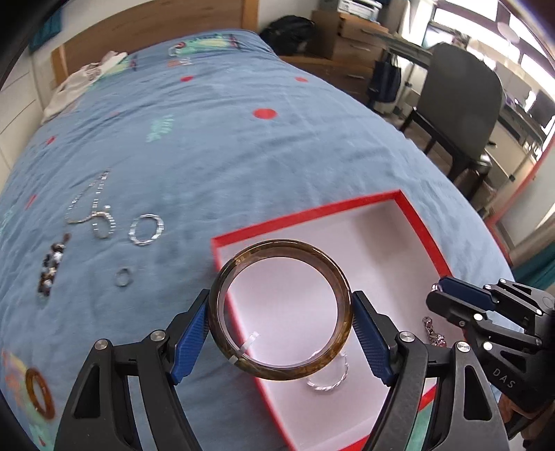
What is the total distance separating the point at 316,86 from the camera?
1.657ft

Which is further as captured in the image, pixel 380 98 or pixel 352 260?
pixel 380 98

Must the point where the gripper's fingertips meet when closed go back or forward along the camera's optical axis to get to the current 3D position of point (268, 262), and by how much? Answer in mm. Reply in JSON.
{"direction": "forward", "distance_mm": 66}

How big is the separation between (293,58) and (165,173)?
4.514 ft

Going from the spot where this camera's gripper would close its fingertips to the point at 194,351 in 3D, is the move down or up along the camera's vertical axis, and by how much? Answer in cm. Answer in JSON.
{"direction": "down", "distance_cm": 1.7}

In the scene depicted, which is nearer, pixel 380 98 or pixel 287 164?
pixel 287 164

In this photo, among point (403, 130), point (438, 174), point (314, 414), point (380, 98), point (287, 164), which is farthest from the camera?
point (380, 98)

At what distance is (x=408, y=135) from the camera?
1.41 metres

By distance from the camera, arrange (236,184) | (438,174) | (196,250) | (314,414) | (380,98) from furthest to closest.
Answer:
(380,98) > (438,174) > (236,184) > (196,250) > (314,414)

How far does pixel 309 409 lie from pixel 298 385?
27 mm

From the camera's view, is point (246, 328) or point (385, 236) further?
point (385, 236)

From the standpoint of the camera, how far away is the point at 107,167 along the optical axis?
250 millimetres

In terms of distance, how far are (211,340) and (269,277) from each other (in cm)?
7.6

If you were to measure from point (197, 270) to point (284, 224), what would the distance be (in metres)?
0.09

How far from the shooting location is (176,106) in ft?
1.20

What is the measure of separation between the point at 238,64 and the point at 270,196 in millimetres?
691

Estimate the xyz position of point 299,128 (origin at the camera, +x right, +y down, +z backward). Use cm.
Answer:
(2.9, -18.1, -32.7)

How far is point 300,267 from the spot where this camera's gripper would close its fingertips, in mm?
70

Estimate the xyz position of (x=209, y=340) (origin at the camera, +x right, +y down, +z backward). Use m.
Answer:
(-0.059, 0.085, -0.152)

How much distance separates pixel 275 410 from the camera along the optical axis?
5.20 inches

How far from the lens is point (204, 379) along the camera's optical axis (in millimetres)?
135

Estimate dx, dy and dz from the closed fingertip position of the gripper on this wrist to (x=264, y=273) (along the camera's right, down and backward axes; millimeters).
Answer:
(-15, -1, -60)

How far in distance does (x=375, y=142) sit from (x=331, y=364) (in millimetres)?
348

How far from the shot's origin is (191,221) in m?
0.21

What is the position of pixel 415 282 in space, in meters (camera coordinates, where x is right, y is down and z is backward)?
(0.148, 0.051, -0.200)

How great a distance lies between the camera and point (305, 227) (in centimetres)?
20.4

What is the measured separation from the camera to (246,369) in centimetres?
8.6
